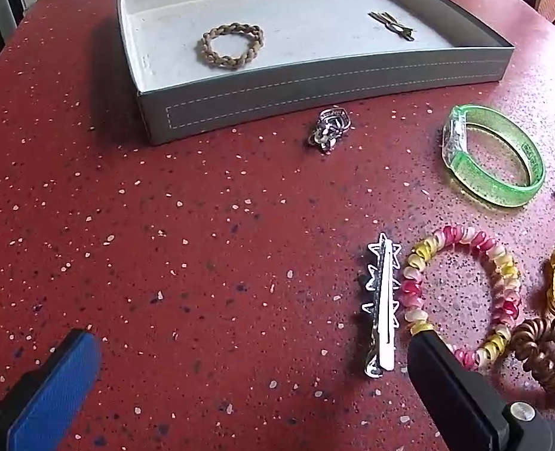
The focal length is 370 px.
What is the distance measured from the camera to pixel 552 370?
4.51 inches

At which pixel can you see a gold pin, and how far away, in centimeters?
(391,24), 29.1 centimeters

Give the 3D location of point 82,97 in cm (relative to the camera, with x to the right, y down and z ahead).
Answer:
(-13.9, -9.3, 22.7)

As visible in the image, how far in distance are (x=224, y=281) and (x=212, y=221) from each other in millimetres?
31

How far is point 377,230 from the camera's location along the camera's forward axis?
173 millimetres

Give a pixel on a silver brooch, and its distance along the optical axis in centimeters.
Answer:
(330, 128), 20.2 centimeters

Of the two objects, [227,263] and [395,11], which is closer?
[227,263]

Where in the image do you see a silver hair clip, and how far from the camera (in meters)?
(381, 303), 0.143 meters

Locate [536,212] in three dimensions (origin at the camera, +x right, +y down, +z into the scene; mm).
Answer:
(159, -8, 186)

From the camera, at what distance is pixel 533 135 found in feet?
0.745

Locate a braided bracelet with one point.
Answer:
(230, 43)

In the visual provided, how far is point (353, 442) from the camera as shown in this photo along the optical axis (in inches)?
4.72

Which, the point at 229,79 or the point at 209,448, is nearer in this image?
the point at 209,448

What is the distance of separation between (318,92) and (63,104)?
179mm

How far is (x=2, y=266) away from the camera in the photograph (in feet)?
0.502

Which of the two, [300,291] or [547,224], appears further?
[547,224]

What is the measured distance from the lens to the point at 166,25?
0.919 feet

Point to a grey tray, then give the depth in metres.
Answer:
[308, 98], 0.211 metres

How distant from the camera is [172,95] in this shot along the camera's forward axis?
0.570 feet

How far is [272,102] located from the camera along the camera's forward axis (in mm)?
203

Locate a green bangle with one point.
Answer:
(487,190)

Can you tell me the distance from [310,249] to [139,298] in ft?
0.257

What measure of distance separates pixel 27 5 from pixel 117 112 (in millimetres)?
948
